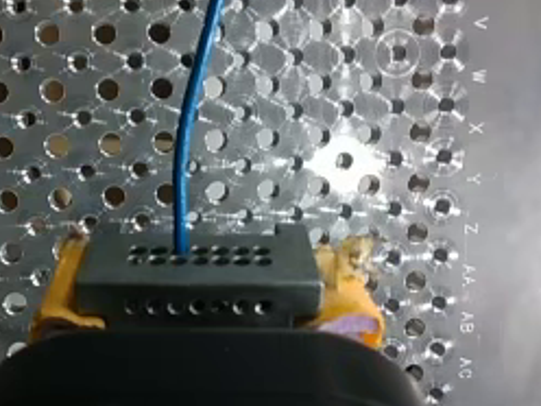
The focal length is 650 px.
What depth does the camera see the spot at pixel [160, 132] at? Somewhere near 0.246 meters.
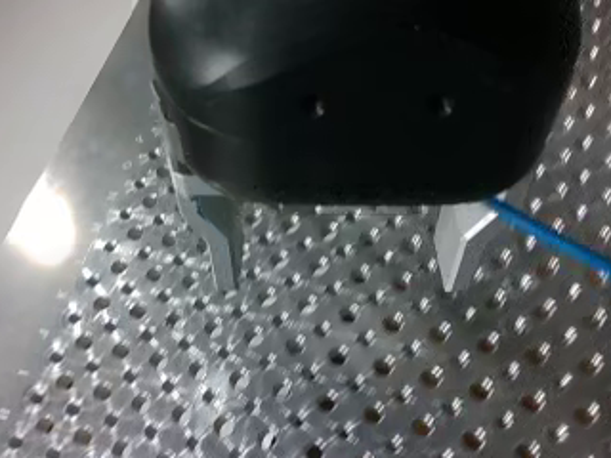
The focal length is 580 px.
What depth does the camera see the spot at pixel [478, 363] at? Somewhere near 0.244 meters.
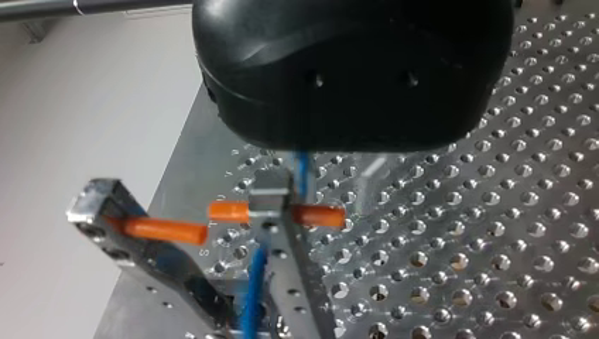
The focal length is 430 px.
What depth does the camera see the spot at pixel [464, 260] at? Somewhere near 0.225 meters.
